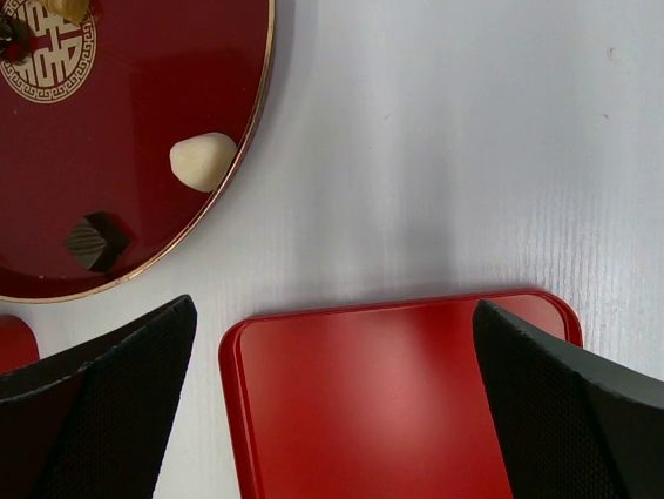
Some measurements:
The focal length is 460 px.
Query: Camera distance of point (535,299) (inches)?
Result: Approximately 8.7 in.
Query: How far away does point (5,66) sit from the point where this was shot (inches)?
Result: Roughly 10.9 in from the viewpoint.
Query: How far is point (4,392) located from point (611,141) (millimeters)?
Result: Somewhere around 240 mm.
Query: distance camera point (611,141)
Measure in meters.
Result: About 0.210 m from the camera.
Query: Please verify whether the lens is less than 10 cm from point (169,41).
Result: no
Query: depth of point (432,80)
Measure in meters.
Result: About 0.226 m from the camera.
